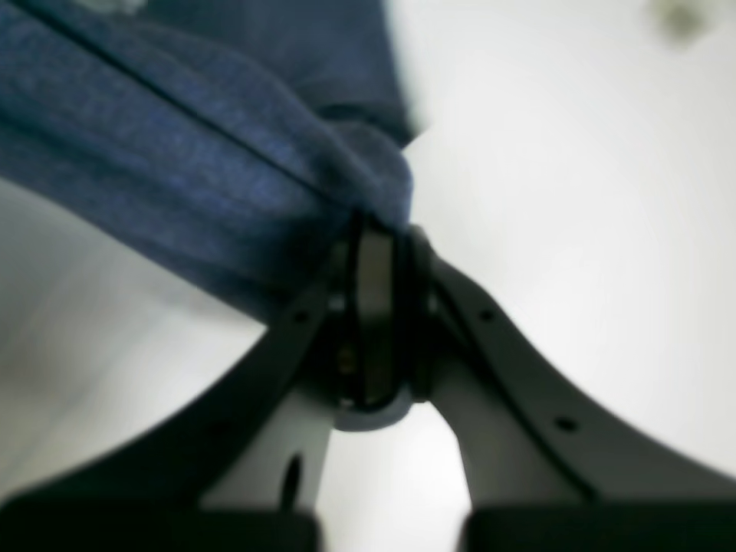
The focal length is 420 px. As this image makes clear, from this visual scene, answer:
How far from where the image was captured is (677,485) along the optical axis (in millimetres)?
46

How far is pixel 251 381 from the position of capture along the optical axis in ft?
0.226

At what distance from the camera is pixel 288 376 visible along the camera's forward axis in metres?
0.070

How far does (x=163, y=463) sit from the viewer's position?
0.053 meters

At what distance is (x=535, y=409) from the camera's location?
59 mm

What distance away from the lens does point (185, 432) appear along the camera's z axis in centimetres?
5.8

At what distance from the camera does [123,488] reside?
0.049 meters

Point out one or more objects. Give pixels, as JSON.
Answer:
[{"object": "t-shirt", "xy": [172, 168]}]

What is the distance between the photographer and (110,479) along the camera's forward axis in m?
0.051
